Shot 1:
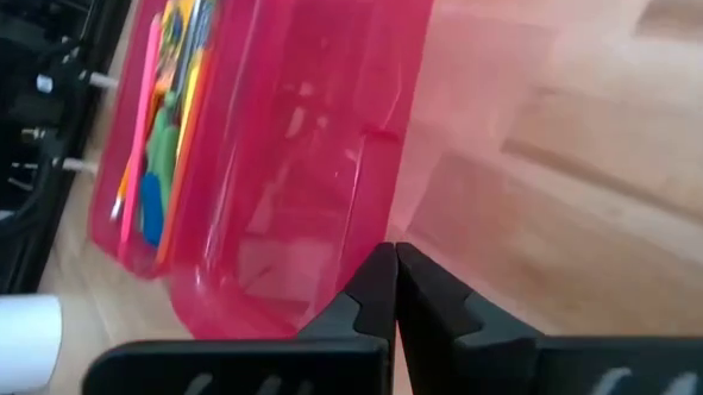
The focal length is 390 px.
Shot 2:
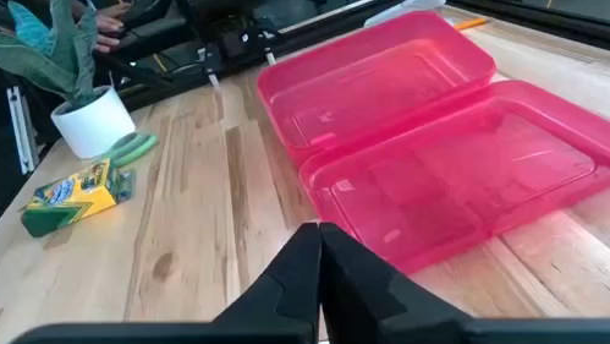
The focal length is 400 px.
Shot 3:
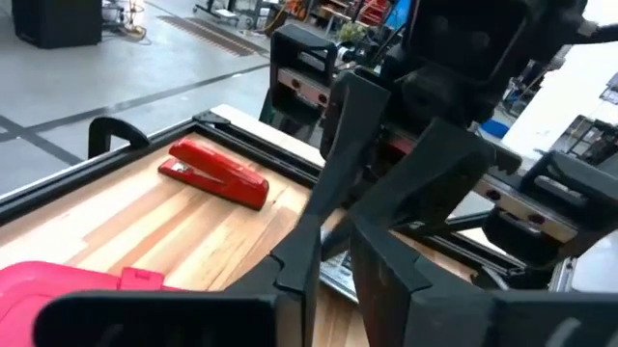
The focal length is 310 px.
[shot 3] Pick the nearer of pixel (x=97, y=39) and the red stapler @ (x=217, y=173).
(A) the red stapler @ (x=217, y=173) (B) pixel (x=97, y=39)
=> (A)
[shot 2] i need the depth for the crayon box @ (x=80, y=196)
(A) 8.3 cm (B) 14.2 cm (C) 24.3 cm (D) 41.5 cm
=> (D)
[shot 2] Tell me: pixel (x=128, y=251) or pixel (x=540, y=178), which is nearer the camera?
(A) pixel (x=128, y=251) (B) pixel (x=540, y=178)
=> (B)
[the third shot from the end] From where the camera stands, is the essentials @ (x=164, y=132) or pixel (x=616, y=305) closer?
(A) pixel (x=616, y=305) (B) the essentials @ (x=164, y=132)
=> (A)
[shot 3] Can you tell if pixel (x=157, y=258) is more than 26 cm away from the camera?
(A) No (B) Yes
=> (B)
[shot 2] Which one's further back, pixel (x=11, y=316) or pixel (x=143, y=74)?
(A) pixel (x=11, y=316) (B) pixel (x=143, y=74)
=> (B)
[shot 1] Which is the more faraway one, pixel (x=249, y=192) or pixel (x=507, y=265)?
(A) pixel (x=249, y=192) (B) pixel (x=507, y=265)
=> (A)
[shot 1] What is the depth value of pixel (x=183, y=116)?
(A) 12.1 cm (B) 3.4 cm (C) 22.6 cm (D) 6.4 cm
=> (C)
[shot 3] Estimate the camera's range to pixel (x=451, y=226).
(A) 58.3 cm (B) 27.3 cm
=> (A)
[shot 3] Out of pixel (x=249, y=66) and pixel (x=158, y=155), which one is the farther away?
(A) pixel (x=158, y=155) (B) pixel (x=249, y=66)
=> (B)
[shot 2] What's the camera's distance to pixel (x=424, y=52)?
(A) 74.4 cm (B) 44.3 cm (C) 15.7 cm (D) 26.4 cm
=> (B)
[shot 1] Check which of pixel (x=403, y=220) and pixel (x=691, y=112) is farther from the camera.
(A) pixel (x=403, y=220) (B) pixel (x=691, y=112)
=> (A)
